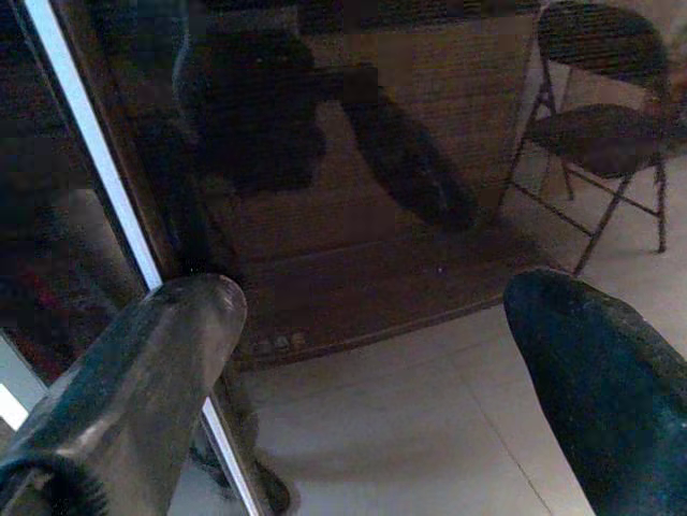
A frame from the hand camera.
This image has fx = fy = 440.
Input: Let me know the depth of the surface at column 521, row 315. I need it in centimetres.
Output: approx. 9.0 cm
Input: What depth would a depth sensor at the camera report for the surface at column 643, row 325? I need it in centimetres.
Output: approx. 6.8 cm
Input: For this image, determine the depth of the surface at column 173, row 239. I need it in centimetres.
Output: approx. 10.5 cm
